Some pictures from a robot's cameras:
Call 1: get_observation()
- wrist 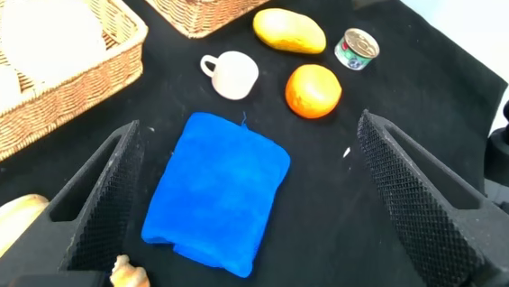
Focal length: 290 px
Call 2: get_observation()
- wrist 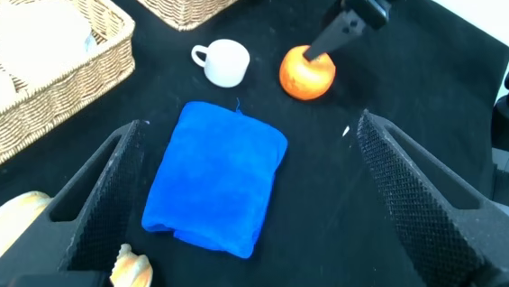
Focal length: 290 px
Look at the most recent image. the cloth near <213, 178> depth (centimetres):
28.8
